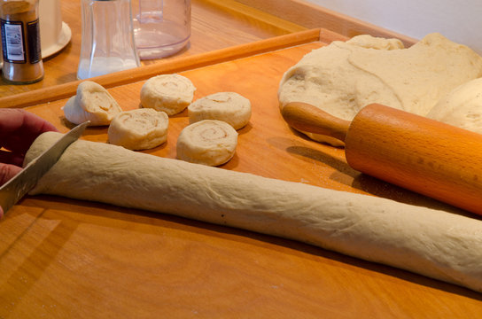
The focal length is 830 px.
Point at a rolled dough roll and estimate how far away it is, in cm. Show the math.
Position in the image: (221, 109)
Edges: (188, 108), (250, 109)
Apparent span = sqrt((250 - 188)**2 + (109 - 108)**2) = 62 px
Real span ~ 6.0 cm
Distance from the camera = focal length * real span / apparent span = 830 * 6.0 / 62 = 80.3 cm
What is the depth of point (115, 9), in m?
0.925
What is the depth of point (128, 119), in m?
0.775
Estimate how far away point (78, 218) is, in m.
0.691
